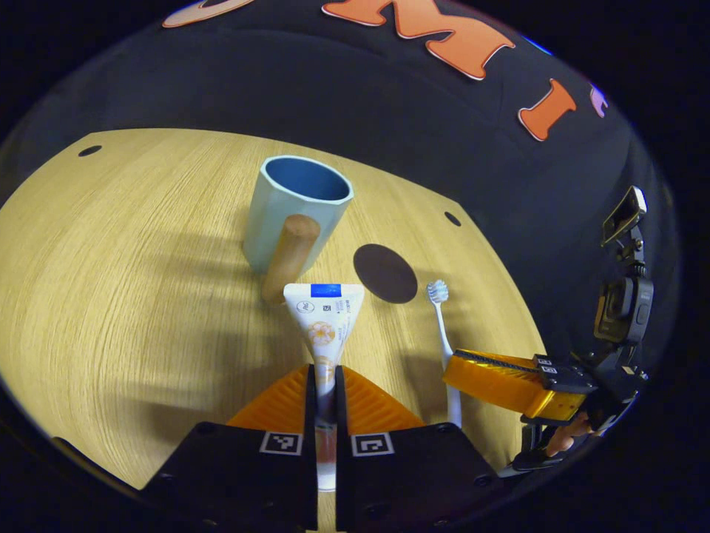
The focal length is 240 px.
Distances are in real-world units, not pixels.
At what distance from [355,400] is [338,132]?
54.3 centimetres

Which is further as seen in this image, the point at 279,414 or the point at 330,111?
the point at 330,111

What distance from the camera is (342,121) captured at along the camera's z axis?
0.424m

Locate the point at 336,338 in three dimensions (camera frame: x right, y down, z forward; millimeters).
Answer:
(-10, 46, 128)

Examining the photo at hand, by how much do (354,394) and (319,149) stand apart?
1.789 ft

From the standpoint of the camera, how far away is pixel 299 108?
38.3cm

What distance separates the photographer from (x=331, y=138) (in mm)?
463

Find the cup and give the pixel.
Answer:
(292, 206)

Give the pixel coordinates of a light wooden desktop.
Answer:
(129, 244)

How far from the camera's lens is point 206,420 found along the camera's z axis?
113mm

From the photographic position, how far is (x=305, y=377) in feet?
0.393

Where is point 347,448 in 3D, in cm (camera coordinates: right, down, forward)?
(0.1, 7.3, 6.0)

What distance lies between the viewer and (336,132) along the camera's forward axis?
0.448 meters

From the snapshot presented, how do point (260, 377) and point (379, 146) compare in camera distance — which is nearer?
point (260, 377)

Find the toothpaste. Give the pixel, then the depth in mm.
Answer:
(324, 314), 135 mm

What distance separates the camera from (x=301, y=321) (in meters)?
0.131

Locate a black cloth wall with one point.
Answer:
(379,125)

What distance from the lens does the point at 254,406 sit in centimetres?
8.5

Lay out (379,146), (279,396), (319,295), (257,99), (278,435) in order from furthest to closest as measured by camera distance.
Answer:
(379,146), (257,99), (319,295), (279,396), (278,435)

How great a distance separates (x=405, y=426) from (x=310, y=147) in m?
0.568

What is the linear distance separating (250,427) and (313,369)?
6.3 cm
